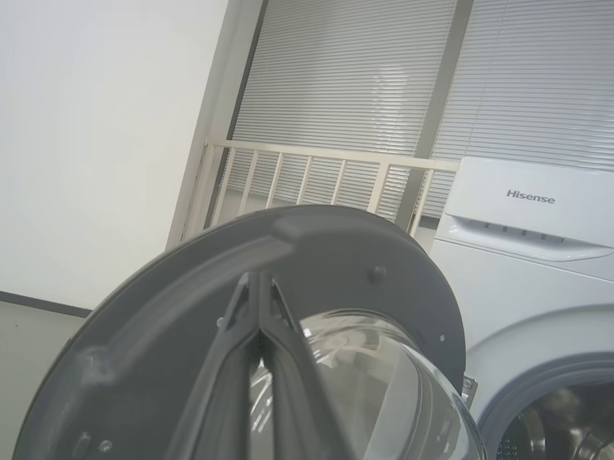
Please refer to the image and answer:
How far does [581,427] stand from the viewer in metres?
0.414

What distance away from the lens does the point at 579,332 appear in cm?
41.2

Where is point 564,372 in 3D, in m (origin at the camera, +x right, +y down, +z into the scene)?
(0.329, 0.183, 0.417)

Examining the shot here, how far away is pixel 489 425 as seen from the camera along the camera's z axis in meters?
0.442

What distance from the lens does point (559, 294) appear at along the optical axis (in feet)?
1.395

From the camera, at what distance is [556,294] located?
0.428 m

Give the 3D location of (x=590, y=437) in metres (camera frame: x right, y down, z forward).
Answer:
(0.366, 0.267, 0.409)

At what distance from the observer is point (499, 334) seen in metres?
0.452

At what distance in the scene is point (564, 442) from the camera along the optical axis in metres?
0.429

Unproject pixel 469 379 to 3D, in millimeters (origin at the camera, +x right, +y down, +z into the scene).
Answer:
(231, 214, 458)

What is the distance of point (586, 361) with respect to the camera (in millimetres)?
407

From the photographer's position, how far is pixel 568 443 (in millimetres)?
428

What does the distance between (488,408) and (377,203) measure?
1029 mm
